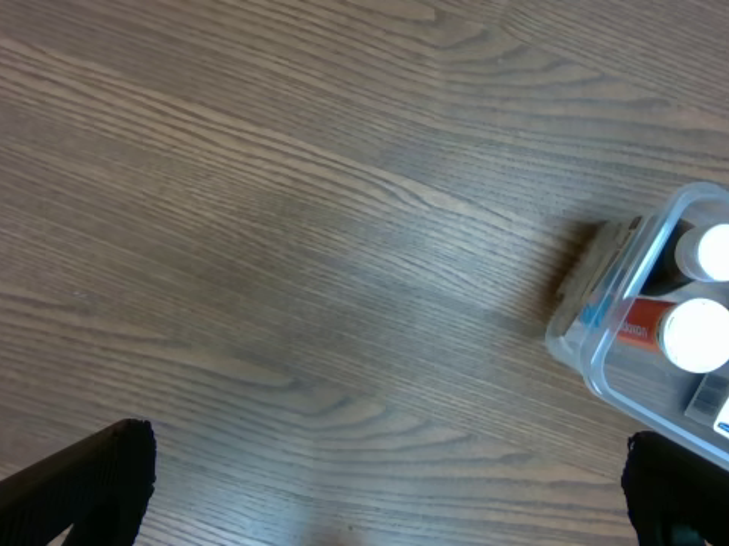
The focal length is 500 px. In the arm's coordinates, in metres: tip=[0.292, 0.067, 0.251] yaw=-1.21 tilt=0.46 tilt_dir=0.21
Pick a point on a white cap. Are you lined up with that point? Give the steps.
White cap: pixel (697, 326)
Going straight down, the gripper lands at: (360, 319)
Error right in the picture ≈ 0.150 m
Error up in the picture ≈ 0.010 m
Picture right, in the arm's axes = (cos(yaw), sin(yaw)) = (cos(-1.21), sin(-1.21)) = (0.353, -0.936)
Picture up, in the arm's axes = (-sin(yaw), cos(yaw)) = (0.936, 0.353)
Move = error right * picture right + error up * picture up = 0.150 * (0.353, -0.936) + 0.010 * (0.936, 0.353) = (0.062, -0.137) m
Goal = tip + move = (0.292, 0.067) + (0.062, -0.137) = (0.354, -0.070) m
Distance to move = sqrt(0.062^2 + (-0.137)^2) = 0.150 m
Lined up (within 0.02 m)? 0.150 >= 0.02, so no
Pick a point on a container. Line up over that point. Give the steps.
Container: pixel (670, 396)
Going straight down, the gripper lands at: (360, 319)
Error right in the picture ≈ 0.234 m
Error up in the picture ≈ -0.059 m
Picture right, in the arm's axes = (cos(yaw), sin(yaw)) = (cos(-1.21), sin(-1.21)) = (0.353, -0.936)
Picture up, in the arm's axes = (-sin(yaw), cos(yaw)) = (0.936, 0.353)
Move = error right * picture right + error up * picture up = 0.234 * (0.353, -0.936) + (-0.059) * (0.936, 0.353) = (0.027, -0.240) m
Goal = tip + move = (0.292, 0.067) + (0.027, -0.240) = (0.319, -0.173) m
Distance to move = sqrt(0.027^2 + (-0.240)^2) = 0.242 m
Lined up before moving (within 0.02 m)? 0.242 >= 0.02, so no
